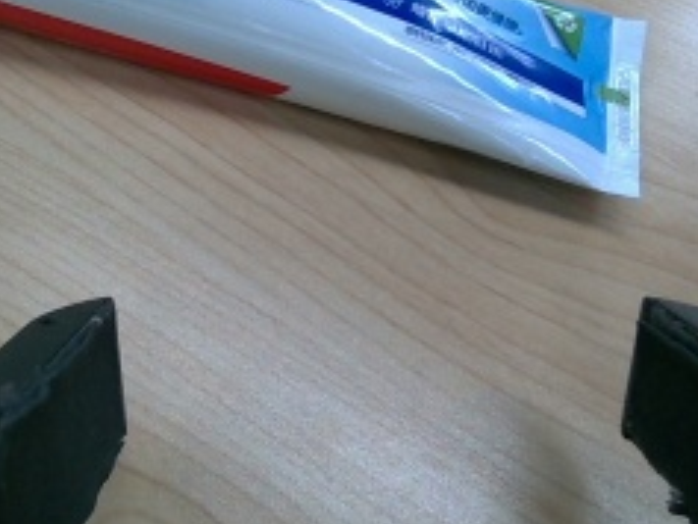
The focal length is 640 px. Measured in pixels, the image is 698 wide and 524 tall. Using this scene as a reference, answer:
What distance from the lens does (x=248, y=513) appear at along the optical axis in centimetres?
10.5

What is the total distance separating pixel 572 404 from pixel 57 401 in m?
0.091

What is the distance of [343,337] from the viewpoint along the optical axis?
0.125 metres

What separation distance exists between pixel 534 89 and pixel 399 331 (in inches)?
2.46

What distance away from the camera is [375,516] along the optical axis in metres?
0.107

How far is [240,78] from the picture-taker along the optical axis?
0.146m

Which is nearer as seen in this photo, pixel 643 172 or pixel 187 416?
pixel 187 416

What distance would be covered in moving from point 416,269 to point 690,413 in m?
0.064

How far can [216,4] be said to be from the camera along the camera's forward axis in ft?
0.452

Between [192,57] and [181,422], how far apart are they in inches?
3.24

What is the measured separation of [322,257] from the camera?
5.27 inches

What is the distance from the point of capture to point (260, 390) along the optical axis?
0.117 m

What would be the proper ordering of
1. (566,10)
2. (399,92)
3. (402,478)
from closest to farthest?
1. (402,478)
2. (399,92)
3. (566,10)

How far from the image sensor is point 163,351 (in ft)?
0.392

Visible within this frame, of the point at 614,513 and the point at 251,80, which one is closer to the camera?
the point at 614,513

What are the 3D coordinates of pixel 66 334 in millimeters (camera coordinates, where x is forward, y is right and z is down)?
(78, -35, 9)

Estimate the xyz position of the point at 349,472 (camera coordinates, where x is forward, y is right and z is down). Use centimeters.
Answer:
(11.1, 0.0, 3.7)
